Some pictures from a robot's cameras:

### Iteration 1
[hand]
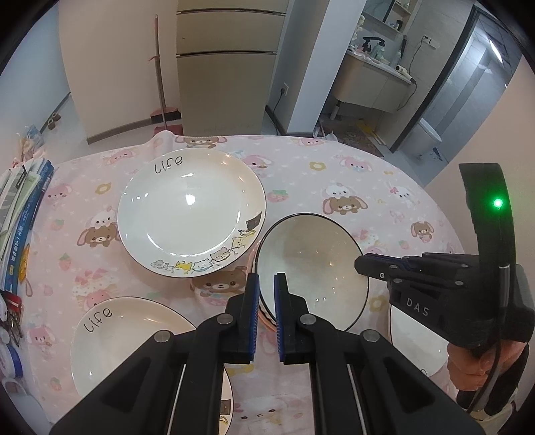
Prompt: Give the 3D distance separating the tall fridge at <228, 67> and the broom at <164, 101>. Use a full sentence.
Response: The vector from the tall fridge at <228, 67> to the broom at <164, 101> has a length of 539 mm.

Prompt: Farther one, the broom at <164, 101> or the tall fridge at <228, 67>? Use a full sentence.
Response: Between the broom at <164, 101> and the tall fridge at <228, 67>, the one lying at greater depth is the broom.


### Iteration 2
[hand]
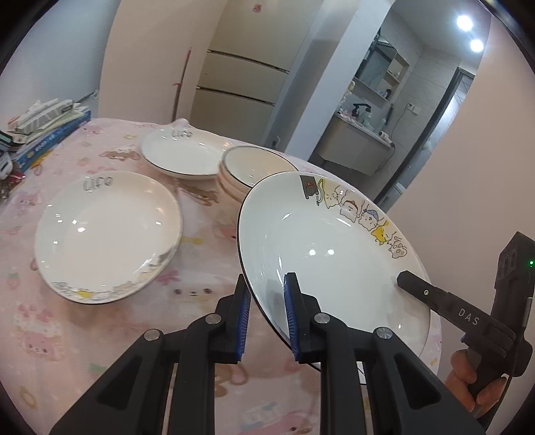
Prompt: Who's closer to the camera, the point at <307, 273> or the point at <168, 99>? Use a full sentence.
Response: In the depth comparison of the point at <307, 273> and the point at <168, 99>, the closer one is the point at <307, 273>.

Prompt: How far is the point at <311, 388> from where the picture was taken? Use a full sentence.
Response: From the lens, the point at <311, 388> is about 170 mm away.

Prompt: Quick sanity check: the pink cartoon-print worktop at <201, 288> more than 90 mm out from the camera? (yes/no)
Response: Yes

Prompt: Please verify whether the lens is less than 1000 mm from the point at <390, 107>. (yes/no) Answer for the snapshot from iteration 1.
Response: No

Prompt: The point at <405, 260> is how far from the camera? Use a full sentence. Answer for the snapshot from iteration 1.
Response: Relative to the camera, the point at <405, 260> sits at a depth of 160 mm.

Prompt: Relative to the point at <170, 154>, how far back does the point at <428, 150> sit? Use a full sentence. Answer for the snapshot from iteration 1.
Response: The depth gap between the point at <170, 154> and the farther point at <428, 150> is 1522 mm.

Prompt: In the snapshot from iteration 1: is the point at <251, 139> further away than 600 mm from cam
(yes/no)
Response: No

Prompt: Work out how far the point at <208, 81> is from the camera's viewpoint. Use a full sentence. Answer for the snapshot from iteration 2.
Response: Along the camera's viewing axis, the point at <208, 81> is 952 mm out.

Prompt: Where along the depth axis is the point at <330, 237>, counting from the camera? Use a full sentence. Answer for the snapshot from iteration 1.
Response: Relative to the camera, the point at <330, 237> sits at a depth of 199 mm.

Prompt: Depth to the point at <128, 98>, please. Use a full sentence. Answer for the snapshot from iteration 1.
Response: From where the picture was taken, the point at <128, 98> is about 1037 mm away.

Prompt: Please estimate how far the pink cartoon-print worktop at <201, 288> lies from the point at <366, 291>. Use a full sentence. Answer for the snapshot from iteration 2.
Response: The distance separating the pink cartoon-print worktop at <201, 288> and the point at <366, 291> is roughly 171 mm.

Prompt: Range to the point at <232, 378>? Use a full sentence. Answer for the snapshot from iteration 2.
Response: Seen from the camera, the point at <232, 378> lies at a depth of 155 mm.

